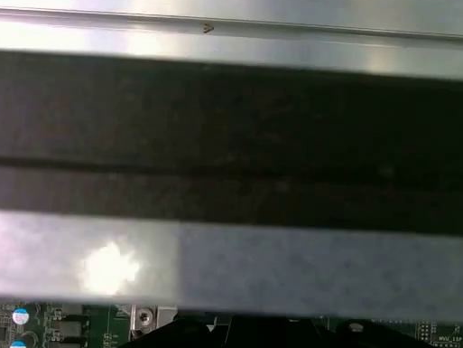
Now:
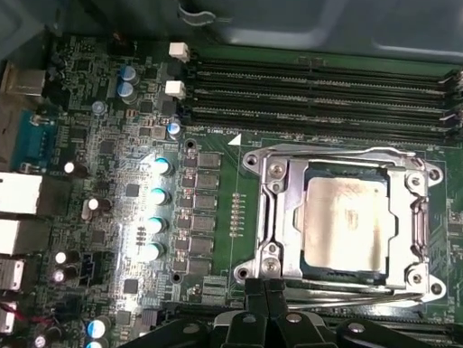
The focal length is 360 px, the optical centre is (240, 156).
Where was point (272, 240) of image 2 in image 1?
out of view
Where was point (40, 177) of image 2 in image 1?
out of view
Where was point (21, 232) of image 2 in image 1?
out of view
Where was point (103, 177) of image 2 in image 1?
out of view
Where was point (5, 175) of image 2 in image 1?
out of view
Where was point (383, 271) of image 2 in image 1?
out of view
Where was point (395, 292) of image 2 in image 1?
out of view
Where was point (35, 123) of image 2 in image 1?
out of view
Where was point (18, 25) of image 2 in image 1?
out of view
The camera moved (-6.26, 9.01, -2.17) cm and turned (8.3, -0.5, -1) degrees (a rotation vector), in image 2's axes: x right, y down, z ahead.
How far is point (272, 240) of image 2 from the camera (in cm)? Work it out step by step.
In image 1: out of view, so can't triangulate
Estimated depth: about 17.3 cm
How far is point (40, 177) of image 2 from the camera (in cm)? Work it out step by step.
In image 1: out of view, so can't triangulate
Estimated depth: about 15.1 cm
